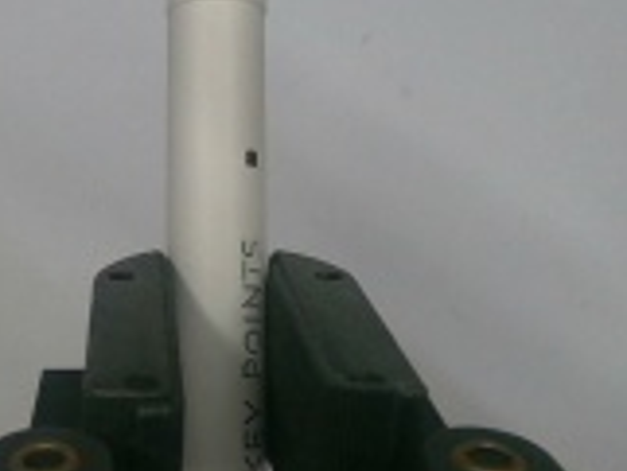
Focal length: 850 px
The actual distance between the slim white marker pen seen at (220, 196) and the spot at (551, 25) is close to 168 millimetres.
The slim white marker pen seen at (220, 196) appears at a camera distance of 91 millimetres.
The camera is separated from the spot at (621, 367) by 197 millimetres.
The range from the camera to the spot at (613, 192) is 216 millimetres.
